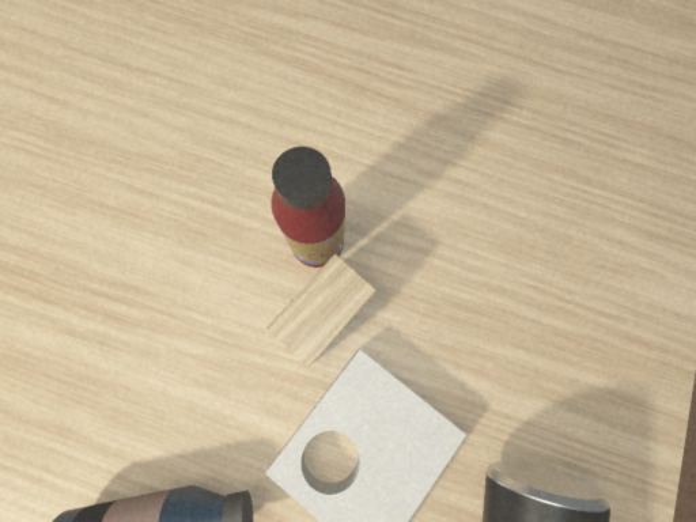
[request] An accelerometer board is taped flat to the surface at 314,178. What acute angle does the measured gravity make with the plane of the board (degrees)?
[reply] 90
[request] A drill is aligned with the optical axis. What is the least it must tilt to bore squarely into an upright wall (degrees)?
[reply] 78
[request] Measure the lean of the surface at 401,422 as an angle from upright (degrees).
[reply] 90
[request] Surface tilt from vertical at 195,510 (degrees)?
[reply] 39
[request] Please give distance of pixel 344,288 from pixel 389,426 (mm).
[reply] 106
